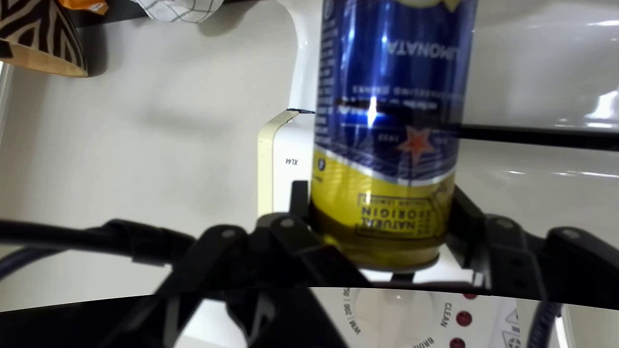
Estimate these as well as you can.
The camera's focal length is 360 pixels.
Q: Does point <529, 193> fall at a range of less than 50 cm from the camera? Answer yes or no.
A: Yes.
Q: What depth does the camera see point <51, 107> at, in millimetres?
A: 993 mm from the camera.
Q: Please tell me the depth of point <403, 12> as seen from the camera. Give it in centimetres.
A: Somewhere near 12.0 cm.
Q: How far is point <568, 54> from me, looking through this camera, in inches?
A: Approximately 10.5 in.
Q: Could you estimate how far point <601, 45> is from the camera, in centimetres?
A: Approximately 25.4 cm.
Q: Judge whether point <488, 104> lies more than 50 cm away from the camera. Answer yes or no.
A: No.
